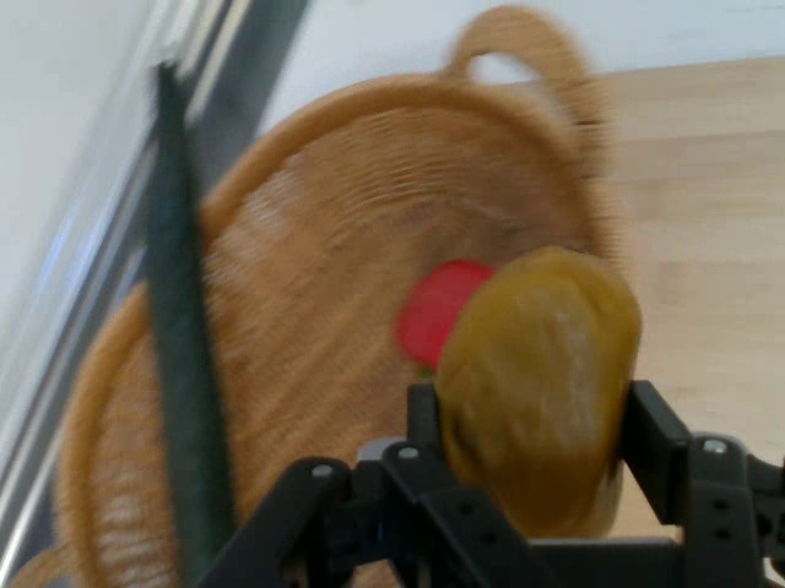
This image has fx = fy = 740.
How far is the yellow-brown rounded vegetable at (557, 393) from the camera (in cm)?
16.4
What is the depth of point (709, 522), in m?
0.107
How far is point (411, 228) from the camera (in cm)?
47.0
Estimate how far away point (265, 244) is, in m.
0.484
